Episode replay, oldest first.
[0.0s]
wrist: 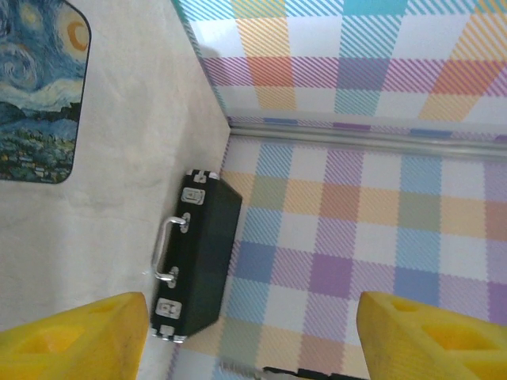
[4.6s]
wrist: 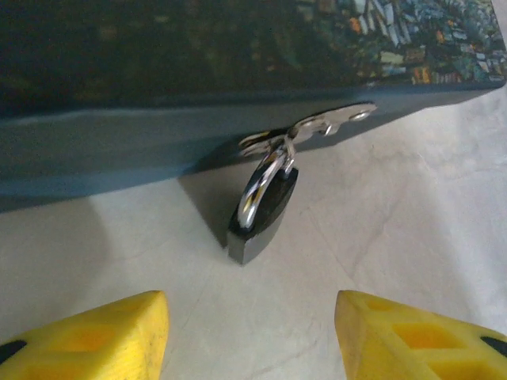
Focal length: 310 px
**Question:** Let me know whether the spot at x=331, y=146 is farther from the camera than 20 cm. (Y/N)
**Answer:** N

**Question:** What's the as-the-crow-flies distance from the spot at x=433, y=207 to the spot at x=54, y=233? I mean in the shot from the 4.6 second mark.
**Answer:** 21.3 cm

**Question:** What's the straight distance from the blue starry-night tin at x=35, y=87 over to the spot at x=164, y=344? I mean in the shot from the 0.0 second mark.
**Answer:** 53.8 cm

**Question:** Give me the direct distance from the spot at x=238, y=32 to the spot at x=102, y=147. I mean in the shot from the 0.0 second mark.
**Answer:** 33.1 cm

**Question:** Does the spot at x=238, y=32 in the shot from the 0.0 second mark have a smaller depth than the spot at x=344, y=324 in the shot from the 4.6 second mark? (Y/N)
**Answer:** N

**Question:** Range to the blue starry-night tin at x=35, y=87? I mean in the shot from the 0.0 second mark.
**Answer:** 19.9 cm

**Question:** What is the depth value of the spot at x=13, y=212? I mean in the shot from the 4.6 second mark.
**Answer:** 8.5 cm

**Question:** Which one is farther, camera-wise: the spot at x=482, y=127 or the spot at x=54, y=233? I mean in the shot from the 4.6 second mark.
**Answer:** the spot at x=482, y=127

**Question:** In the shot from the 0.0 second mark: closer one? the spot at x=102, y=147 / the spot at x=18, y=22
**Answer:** the spot at x=18, y=22

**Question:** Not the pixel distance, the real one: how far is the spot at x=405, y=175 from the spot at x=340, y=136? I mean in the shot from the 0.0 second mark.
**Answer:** 17.8 cm

